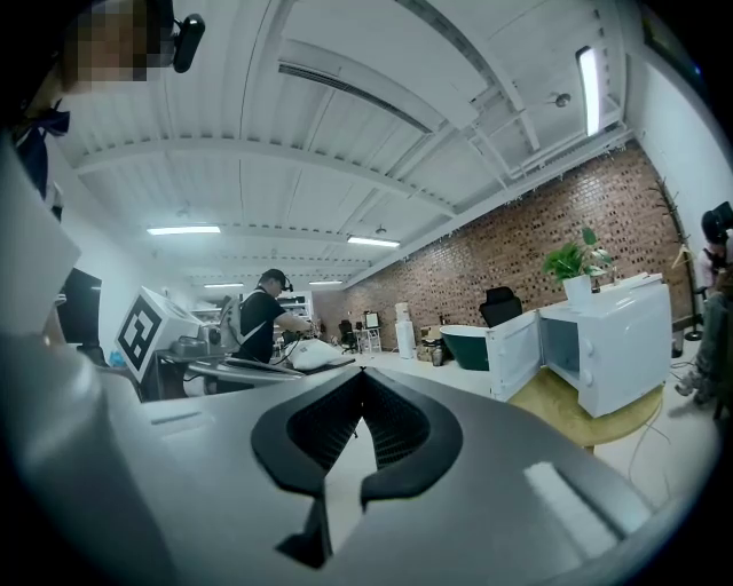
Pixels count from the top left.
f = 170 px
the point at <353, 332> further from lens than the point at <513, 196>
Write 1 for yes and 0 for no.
1
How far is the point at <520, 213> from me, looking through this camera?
About 6.7 feet.
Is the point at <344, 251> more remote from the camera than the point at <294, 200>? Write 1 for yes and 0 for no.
1
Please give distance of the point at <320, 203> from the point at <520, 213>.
About 10.5 feet.
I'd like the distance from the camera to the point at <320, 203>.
About 8.4 feet.
